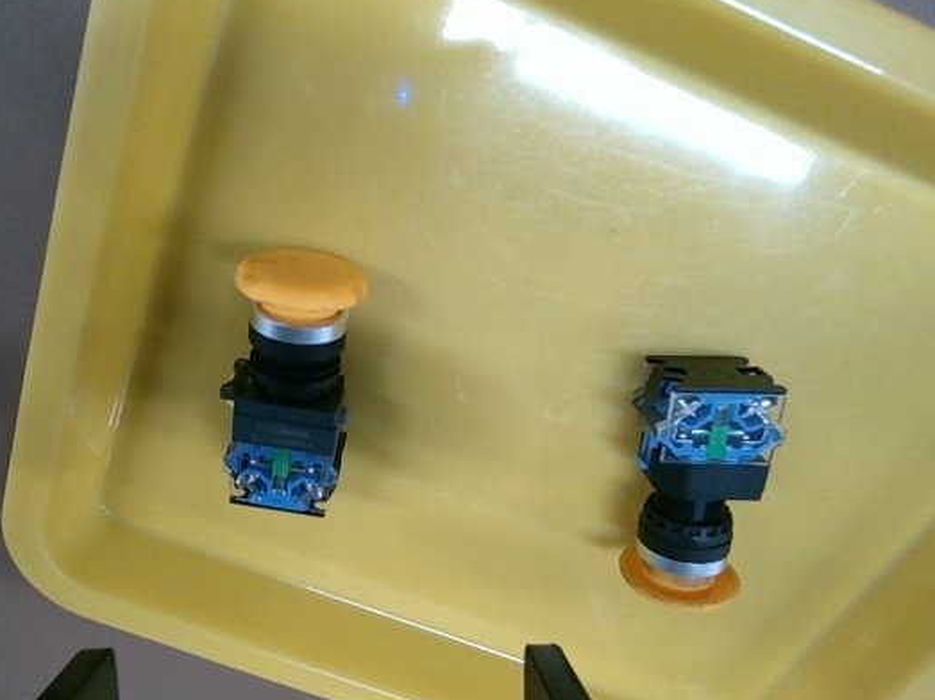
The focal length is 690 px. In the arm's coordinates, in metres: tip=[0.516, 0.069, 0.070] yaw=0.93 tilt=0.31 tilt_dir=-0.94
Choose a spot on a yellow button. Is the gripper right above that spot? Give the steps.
Yellow button: pixel (301, 286)
Spot straight below the gripper: (355, 479)
Gap right in the image ≈ -0.011 m
Gap up in the image ≈ 0.074 m
Image right, in the arm's axes = (cos(yaw), sin(yaw)) = (cos(0.93), sin(0.93)) = (0.598, 0.802)
Image up, in the arm's axes = (-sin(yaw), cos(yaw)) = (-0.802, 0.598)
Move = gap right × image right + gap up × image up = -0.011 × (0.598, 0.802) + 0.074 × (-0.802, 0.598) = (-0.066, 0.035) m
Target = tip + move = (0.516, 0.069) + (-0.066, 0.035) = (0.450, 0.104) m
Length of the move = √((-0.066)² + 0.035²) = 0.075 m
Lined up (within 0.02 m)? 0.075 ≥ 0.02, so no
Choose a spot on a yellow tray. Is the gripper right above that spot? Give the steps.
Yellow tray: pixel (580, 175)
Spot straight below the gripper: (355, 479)
Gap right in the image ≈ 0.065 m
Gap up in the image ≈ 0.101 m
Image right, in the arm's axes = (cos(yaw), sin(yaw)) = (cos(0.93), sin(0.93)) = (0.598, 0.802)
Image up, in the arm's axes = (-sin(yaw), cos(yaw)) = (-0.802, 0.598)
Move = gap right × image right + gap up × image up = 0.065 × (0.598, 0.802) + 0.101 × (-0.802, 0.598) = (-0.042, 0.113) m
Target = tip + move = (0.516, 0.069) + (-0.042, 0.113) = (0.474, 0.182) m
Length of the move = √((-0.042)² + 0.113²) = 0.121 m
Lined up (within 0.02 m)? 0.121 ≥ 0.02, so no
